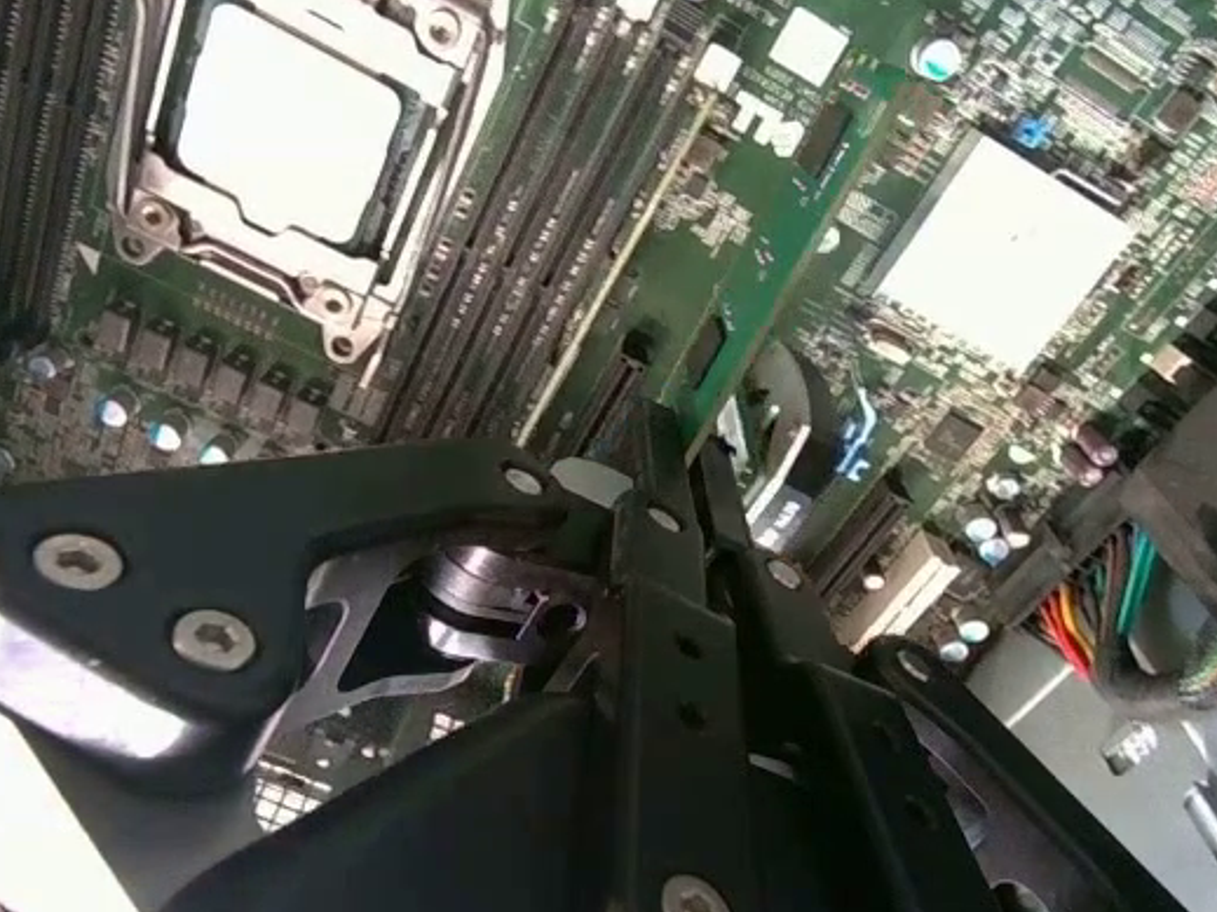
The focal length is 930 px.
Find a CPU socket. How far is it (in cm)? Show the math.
Location: (306, 127)
Edge pixels: (136, 46), (459, 180)
Size in the image = sqrt((459 - 136)**2 + (180 - 46)**2) = 350 px
Actual size ~ 7.6 cm
Distance = focal length * actual size / size in the image = 930 * 7.6 / 350 = 20.2 cm
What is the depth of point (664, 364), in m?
0.24
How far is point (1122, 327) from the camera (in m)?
0.23
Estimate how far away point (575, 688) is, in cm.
10.1
